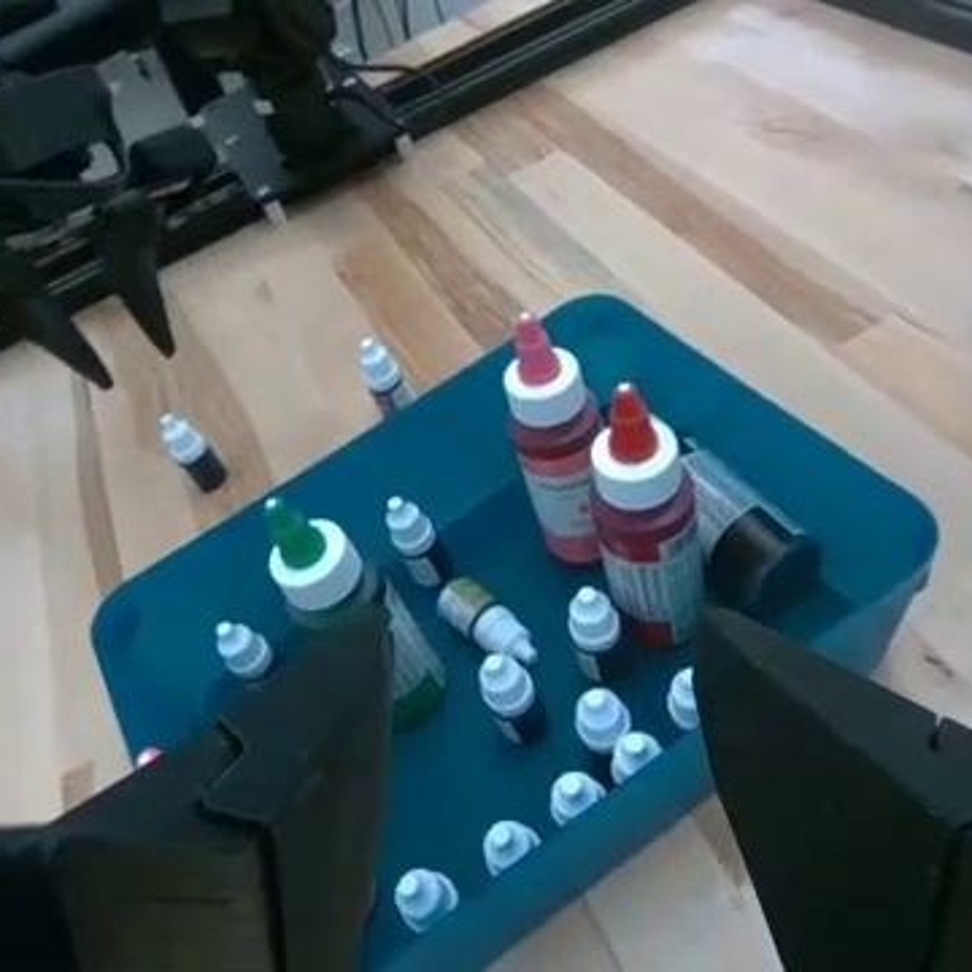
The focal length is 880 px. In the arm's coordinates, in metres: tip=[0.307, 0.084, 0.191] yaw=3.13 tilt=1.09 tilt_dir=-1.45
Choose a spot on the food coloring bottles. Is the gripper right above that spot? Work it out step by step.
Food coloring bottles: at (514, 635)
Going straight down, the gripper lands: below the image
Gap right in the image ≈ -0.042 m
Gap up in the image ≈ 0.121 m
Image right, in the arm's axes = (cos(yaw), sin(yaw)) = (cos(3.13), sin(3.13)) = (-1.000, 0.012)
Image up, in the arm's axes = (-sin(yaw), cos(yaw)) = (-0.012, -1.000)
Move = gap right · image right + gap up · image up = -0.042 · (-1.000, 0.012) + 0.121 · (-0.012, -1.000) = (0.041, -0.122) m
Target = tip + move = (0.307, 0.084) + (0.041, -0.122) = (0.348, -0.038) m
Distance to move = √(0.041² + (-0.122)²) = 0.129 m
Lined up (within 0.02 m)? 0.129 ≥ 0.02, so no
